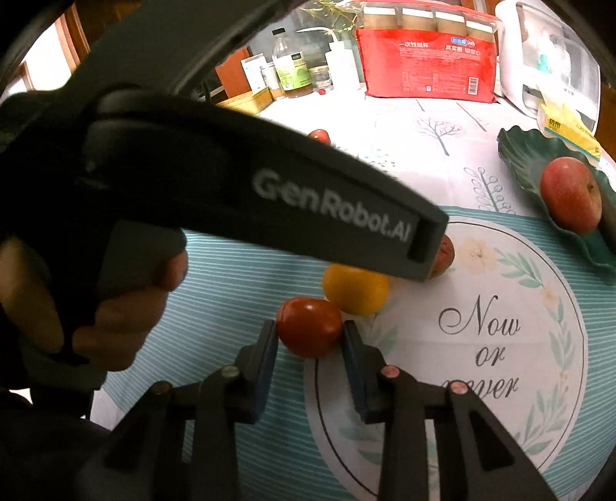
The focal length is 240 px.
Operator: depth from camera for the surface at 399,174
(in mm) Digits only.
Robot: 200
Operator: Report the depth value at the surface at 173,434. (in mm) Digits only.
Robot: 48
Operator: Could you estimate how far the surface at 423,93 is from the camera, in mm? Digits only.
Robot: 319
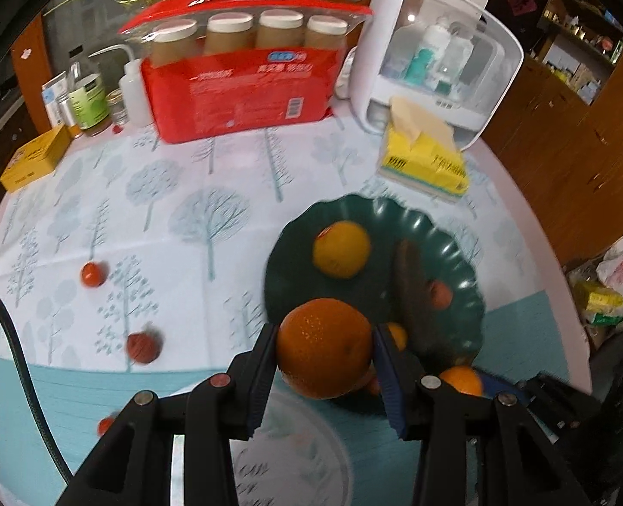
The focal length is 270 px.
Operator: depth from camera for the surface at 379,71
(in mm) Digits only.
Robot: 317
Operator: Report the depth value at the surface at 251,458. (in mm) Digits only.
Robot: 178
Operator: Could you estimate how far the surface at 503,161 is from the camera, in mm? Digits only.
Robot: 1518
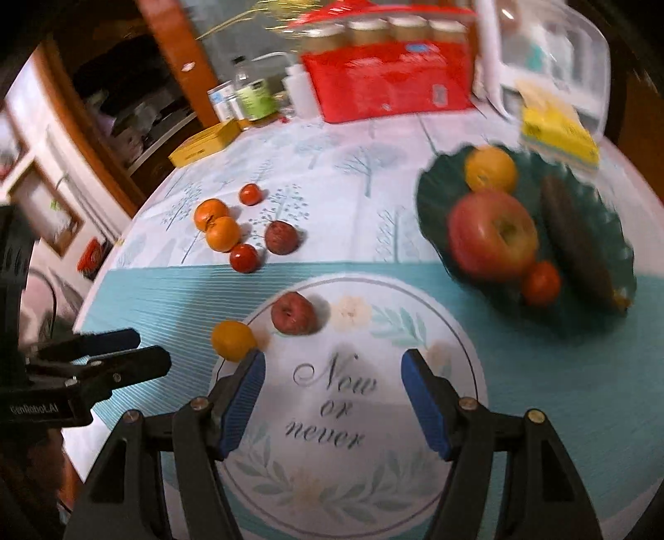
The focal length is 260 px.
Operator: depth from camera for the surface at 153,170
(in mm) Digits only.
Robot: 1081
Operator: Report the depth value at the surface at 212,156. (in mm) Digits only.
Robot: 497
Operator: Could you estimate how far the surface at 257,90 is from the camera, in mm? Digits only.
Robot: 435
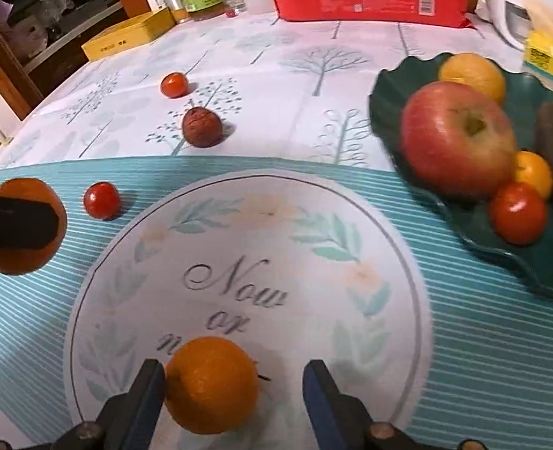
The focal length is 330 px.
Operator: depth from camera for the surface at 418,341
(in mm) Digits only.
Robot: 134
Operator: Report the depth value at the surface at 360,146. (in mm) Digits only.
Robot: 222
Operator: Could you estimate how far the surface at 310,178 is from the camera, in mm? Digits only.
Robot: 209
